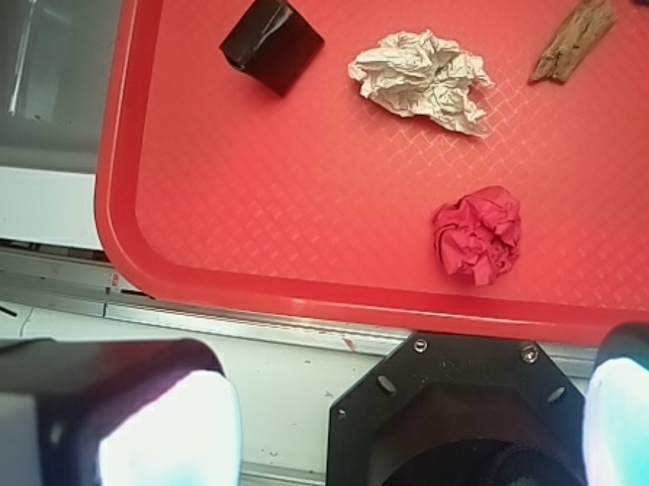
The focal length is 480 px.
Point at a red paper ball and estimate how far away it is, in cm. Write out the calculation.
Position in the image: (476, 234)
Opposite edges: (473, 192), (483, 286)
Size in pixels = sqrt((483 - 473)^2 + (286 - 192)^2) = 95 px
True size: about 5.2 cm
Distance = focal length * true size / size in pixels = 480 * 5.2 / 95 = 26.3 cm
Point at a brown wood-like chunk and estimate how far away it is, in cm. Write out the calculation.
Position in the image: (572, 38)
Opposite edges: (557, 30), (586, 54)
Size in pixels = sqrt((586 - 557)^2 + (54 - 30)^2) = 38 px
True size: about 2.2 cm
Distance = focal length * true size / size in pixels = 480 * 2.2 / 38 = 27.8 cm
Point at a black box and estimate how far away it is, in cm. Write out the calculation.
Position in the image: (272, 41)
Opposite edges: (250, 74), (297, 11)
Size in pixels = sqrt((297 - 250)^2 + (74 - 11)^2) = 79 px
True size: about 4.1 cm
Distance = focal length * true size / size in pixels = 480 * 4.1 / 79 = 24.9 cm
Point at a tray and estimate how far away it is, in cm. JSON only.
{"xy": [320, 219], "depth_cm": 28.5}
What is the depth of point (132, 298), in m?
0.29
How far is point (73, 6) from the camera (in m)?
0.30
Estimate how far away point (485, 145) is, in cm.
28.5
